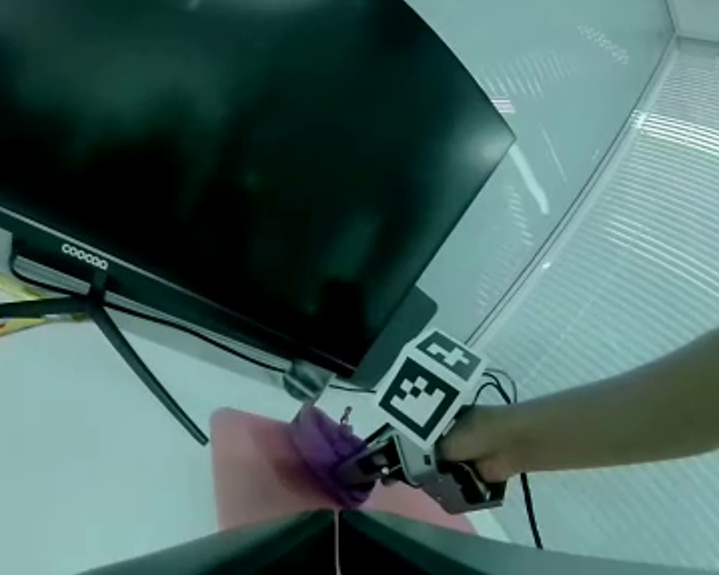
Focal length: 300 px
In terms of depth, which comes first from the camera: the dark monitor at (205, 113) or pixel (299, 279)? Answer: dark monitor at (205, 113)
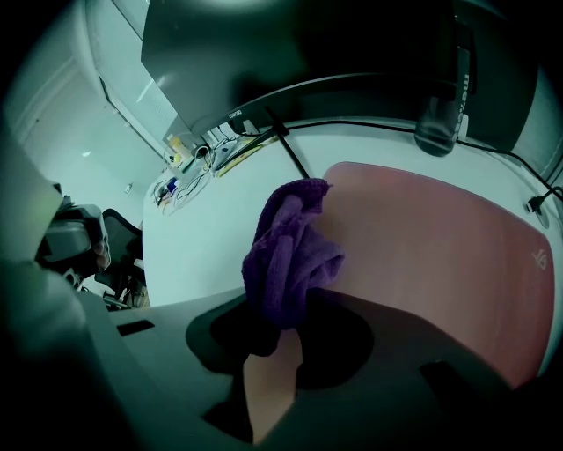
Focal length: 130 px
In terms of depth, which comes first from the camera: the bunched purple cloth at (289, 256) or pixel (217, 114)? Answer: bunched purple cloth at (289, 256)
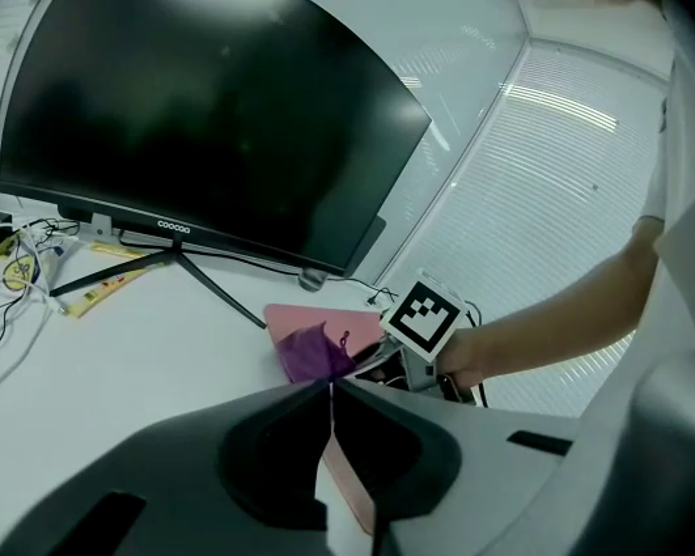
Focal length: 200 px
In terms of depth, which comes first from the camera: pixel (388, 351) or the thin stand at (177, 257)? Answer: pixel (388, 351)
